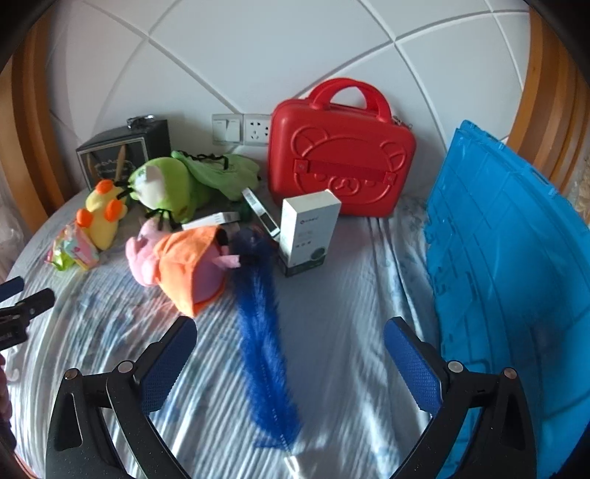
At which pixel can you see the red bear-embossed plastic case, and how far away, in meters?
[339,155], 0.377 meters

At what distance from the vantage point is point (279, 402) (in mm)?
226

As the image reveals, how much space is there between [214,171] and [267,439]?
442 millimetres

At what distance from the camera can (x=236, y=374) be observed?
0.848 feet

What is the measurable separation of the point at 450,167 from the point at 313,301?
1.074ft

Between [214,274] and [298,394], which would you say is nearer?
[298,394]

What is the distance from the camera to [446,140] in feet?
1.560

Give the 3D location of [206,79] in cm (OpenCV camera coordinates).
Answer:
(-19.7, -40.4, 39.2)

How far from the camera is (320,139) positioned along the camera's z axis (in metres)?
0.358

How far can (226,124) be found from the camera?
476 millimetres

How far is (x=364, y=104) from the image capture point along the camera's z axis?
39.5 cm

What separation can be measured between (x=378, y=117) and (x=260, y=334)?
0.420 metres

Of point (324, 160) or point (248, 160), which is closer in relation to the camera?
point (324, 160)

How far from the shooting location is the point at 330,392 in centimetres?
25.1

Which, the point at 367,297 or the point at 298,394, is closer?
the point at 298,394

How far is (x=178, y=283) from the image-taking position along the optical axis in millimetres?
271

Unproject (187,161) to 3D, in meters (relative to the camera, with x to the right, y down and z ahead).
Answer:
(-0.193, -0.168, 0.371)

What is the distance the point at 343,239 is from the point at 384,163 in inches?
6.84
